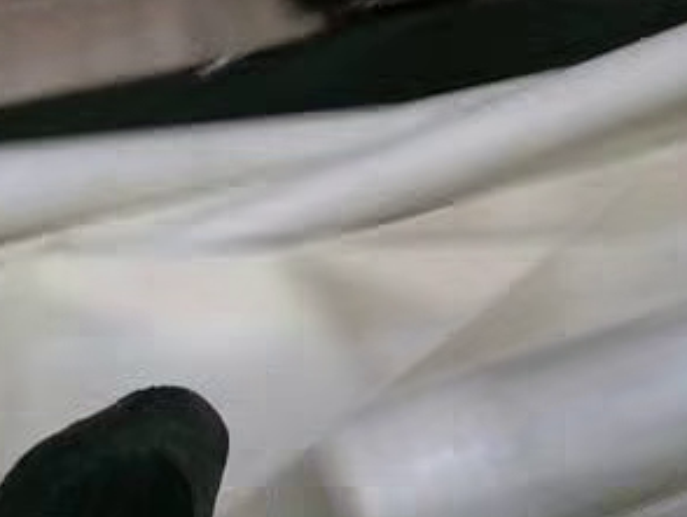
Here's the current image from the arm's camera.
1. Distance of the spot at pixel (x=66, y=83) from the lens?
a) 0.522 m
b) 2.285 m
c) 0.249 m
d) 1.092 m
d) 1.092 m
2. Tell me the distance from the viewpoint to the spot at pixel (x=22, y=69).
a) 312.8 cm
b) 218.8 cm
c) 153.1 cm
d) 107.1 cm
d) 107.1 cm
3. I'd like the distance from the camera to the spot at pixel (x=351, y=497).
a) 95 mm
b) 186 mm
b) 186 mm
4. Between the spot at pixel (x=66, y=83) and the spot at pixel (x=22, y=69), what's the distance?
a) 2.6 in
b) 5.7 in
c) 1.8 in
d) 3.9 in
c) 1.8 in
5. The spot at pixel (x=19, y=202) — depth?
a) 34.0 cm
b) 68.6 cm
a) 34.0 cm
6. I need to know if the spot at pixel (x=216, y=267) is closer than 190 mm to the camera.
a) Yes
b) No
b) No
